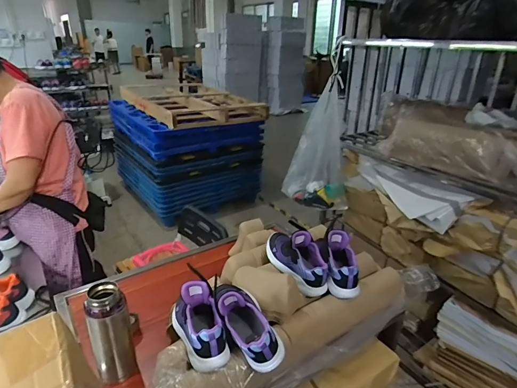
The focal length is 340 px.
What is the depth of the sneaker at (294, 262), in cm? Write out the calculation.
Edge pixels: (278, 232), (316, 297)
True size across the view ≈ 19.1 cm
Size in the image = sqrt((316 - 278)^2 + (297 - 232)^2) = 75 px
Distance = focal length * true size / size in the image = 340 * 19.1 / 75 = 86.6 cm
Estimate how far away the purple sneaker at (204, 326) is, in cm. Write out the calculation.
Edge pixels: (183, 284), (213, 371)
True size across the view ≈ 18.1 cm
Size in the image = sqrt((213 - 183)^2 + (371 - 284)^2) = 92 px
Distance = focal length * true size / size in the image = 340 * 18.1 / 92 = 66.9 cm
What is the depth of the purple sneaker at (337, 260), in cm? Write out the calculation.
Edge pixels: (330, 229), (349, 298)
True size across the view ≈ 17.2 cm
Size in the image = sqrt((349 - 330)^2 + (298 - 229)^2) = 72 px
Distance = focal length * true size / size in the image = 340 * 17.2 / 72 = 81.2 cm
